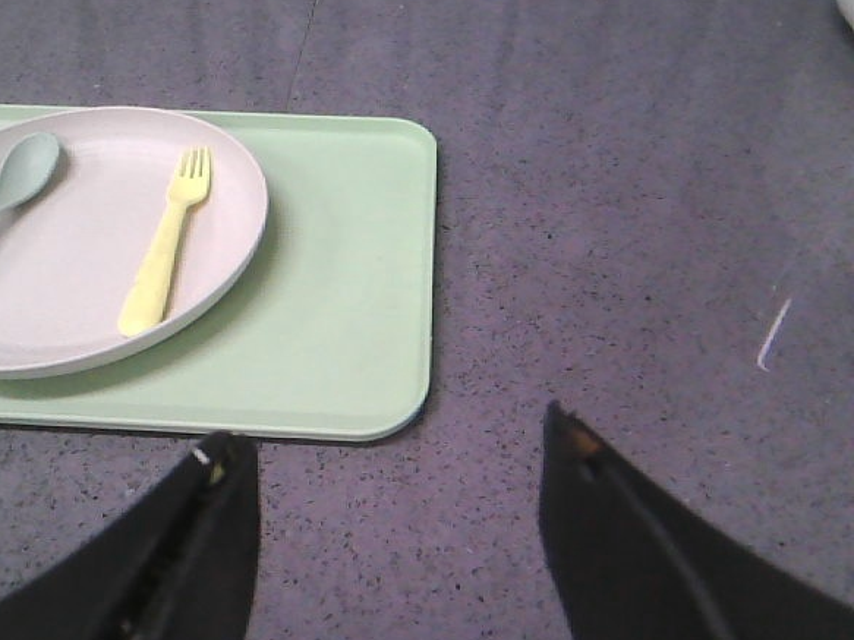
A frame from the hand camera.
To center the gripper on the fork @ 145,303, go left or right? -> Aligning the TCP with the fork @ 145,303 requires a shift to the left.
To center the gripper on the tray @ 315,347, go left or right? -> Aligning the TCP with the tray @ 315,347 requires a shift to the left.
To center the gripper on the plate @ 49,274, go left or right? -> Aligning the TCP with the plate @ 49,274 requires a shift to the left.
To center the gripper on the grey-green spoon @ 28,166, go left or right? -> Aligning the TCP with the grey-green spoon @ 28,166 requires a shift to the left.
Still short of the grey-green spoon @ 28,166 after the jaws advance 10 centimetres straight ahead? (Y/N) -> Y
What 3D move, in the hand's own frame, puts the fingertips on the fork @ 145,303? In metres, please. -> The TCP reaches the fork @ 145,303 after a tool-frame translation of 0.132 metres to the left, 0.079 metres down and 0.264 metres forward.
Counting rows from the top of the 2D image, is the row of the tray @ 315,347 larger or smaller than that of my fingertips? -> The row number is smaller for the tray @ 315,347.
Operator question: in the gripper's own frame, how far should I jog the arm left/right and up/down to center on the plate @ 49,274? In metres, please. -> To line the gripper up with the plate @ 49,274 in its own frame, it should move 0.194 metres to the left and 0.071 metres down.
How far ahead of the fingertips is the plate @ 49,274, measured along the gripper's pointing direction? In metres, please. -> For the fingertips to be even with the plate @ 49,274, the arm must advance 0.289 metres.
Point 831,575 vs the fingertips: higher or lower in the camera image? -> In the camera image, point 831,575 appears lower than the fingertips.
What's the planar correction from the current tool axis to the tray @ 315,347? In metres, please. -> To center the tray @ 315,347 on the tool axis, the gripper moves 0.039 metres to the left and 0.094 metres down.
